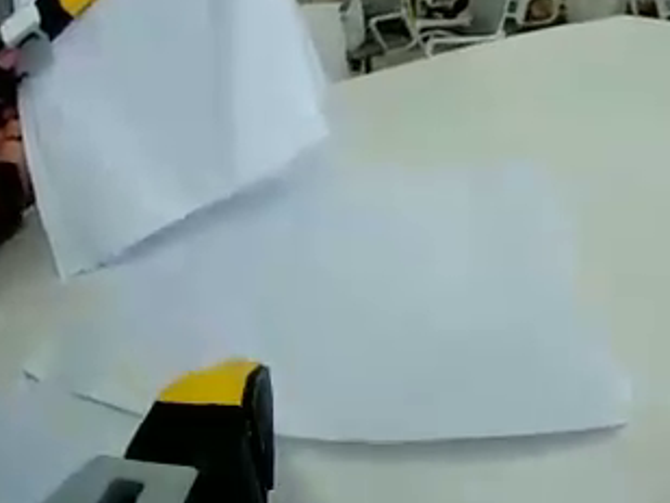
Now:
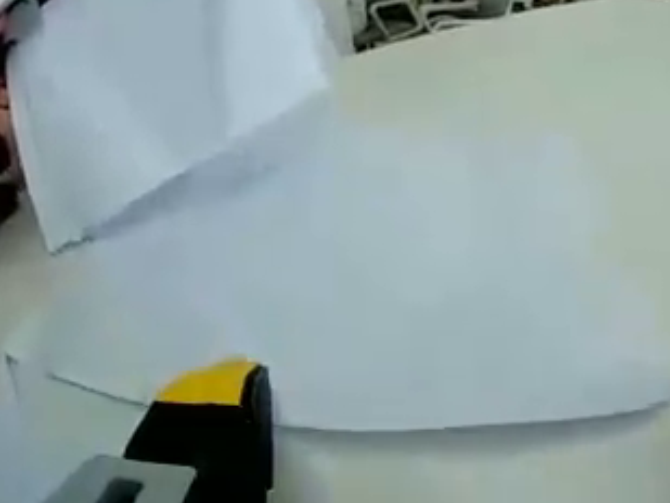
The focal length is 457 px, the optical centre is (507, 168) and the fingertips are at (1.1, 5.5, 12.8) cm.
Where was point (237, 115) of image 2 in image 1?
[243, 157]
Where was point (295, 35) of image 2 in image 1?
[297, 77]
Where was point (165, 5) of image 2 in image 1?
[175, 47]
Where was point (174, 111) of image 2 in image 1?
[184, 150]
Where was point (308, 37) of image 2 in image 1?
[308, 79]
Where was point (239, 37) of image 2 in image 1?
[245, 79]
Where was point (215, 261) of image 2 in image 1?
[224, 289]
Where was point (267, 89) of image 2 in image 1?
[272, 132]
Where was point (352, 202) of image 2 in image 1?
[352, 235]
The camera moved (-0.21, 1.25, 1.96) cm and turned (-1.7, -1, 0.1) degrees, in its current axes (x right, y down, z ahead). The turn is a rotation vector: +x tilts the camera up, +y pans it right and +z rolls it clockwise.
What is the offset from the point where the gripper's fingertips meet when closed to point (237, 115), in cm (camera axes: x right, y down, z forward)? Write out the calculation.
In image 1: (243, 157)
Lens distortion: too large to triangulate
Estimated depth ~ 21.7 cm
Right of the camera ~ -14.8 cm
Down from the camera ~ -2.9 cm
From the fingertips = (right, down, depth) - fingertips = (-14.8, -2.9, 21.7) - (1.1, 5.5, 12.8) = (-15.9, -8.4, 8.9) cm
Between the fingers? no
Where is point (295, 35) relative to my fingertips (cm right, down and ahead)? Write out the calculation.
In image 1: (297, 77)
Lens distortion: too large to triangulate
Estimated depth ~ 23.6 cm
Right of the camera ~ -12.3 cm
Down from the camera ~ -7.7 cm
From the fingertips = (right, down, depth) - fingertips = (-12.3, -7.7, 23.6) - (1.1, 5.5, 12.8) = (-13.4, -13.2, 10.8) cm
Between the fingers? no
